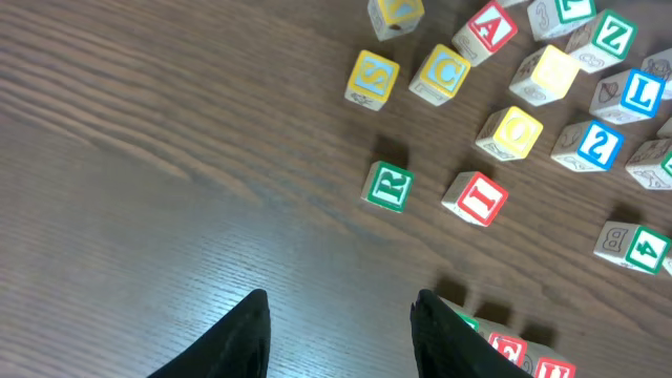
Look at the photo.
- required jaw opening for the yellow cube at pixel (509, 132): 3.8 centimeters
